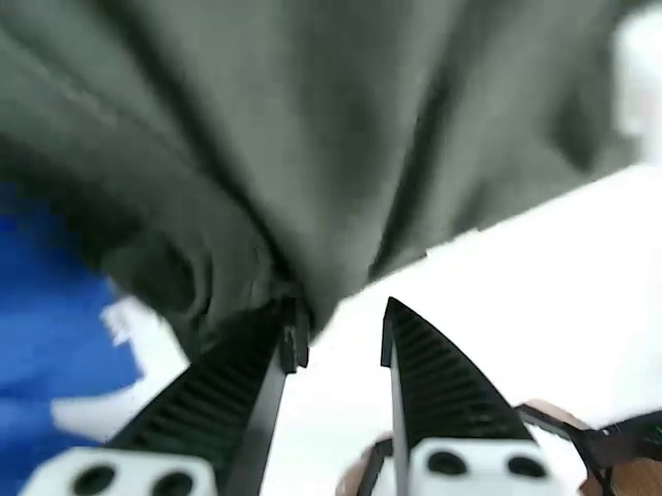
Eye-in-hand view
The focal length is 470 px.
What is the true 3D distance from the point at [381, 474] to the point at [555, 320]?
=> 11.3 cm
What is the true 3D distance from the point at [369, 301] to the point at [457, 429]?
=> 8.6 cm
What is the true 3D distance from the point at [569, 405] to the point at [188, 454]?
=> 19.8 cm
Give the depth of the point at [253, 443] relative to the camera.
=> 9.0 cm
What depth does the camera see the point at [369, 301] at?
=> 16.7 cm
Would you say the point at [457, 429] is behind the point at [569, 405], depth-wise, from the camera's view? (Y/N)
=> N
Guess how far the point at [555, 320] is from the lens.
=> 18.3 cm
